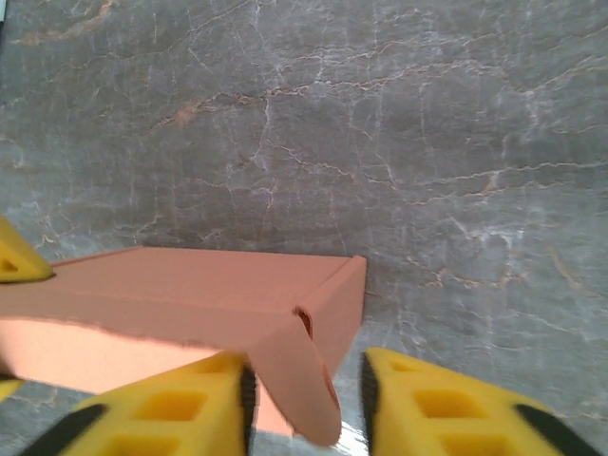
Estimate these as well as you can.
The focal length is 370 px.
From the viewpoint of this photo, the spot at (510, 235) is 0.190m away.
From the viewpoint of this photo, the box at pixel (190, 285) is 0.153m away.
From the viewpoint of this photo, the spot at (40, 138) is 0.292m away.
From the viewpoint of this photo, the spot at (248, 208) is 0.235m away.
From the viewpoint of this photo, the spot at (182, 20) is 0.255m away.
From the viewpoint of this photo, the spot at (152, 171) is 0.258m away.
